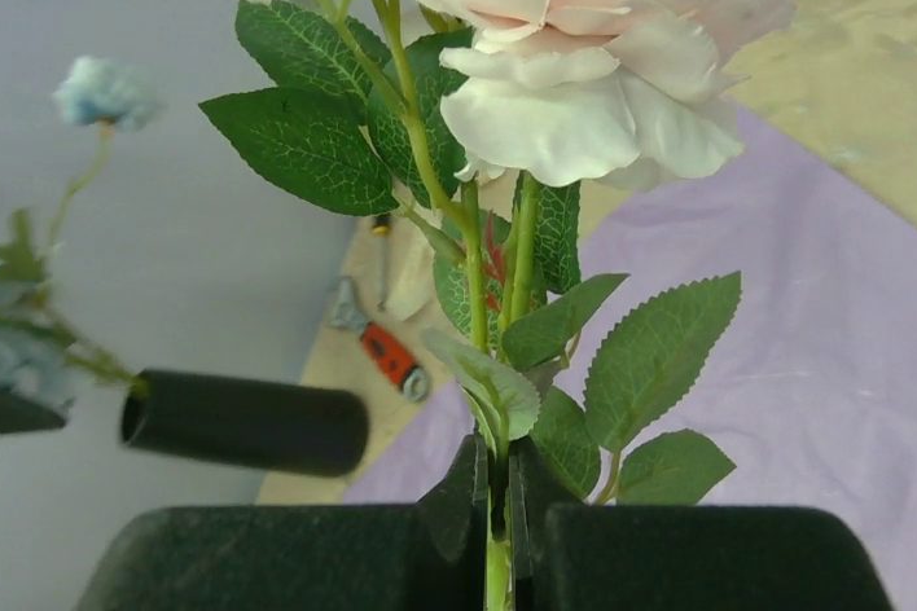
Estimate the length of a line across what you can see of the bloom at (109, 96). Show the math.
Physical size ~ 4.5 cm
Edge pixels: (106, 124), (113, 61)
Size in pixels = sqrt((113 - 106)**2 + (124 - 61)**2) = 63 px
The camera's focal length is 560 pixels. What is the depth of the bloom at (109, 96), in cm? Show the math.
Distance = focal length * physical size / size in pixels = 560 * 4.5 / 63 = 40.0 cm
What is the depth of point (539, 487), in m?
0.098
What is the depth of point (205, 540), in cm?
3.2
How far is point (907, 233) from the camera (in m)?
0.312
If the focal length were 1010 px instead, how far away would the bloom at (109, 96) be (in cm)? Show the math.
Distance = focal length * physical size / size in pixels = 1010 * 4.5 / 63 = 72.1 cm
